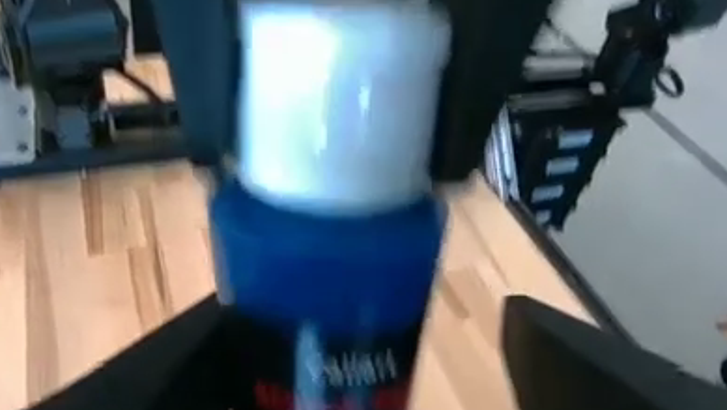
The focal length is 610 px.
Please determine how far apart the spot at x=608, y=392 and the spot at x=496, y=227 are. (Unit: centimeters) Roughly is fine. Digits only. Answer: 48
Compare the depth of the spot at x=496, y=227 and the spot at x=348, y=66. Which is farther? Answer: spot at x=496, y=227
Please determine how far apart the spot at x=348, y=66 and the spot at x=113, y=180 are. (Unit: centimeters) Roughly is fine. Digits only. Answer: 49
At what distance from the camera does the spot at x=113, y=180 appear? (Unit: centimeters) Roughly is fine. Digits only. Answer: 50
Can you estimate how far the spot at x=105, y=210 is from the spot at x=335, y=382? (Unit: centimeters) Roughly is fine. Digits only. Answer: 45
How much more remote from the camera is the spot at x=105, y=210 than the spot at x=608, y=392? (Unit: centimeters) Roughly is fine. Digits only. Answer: 40
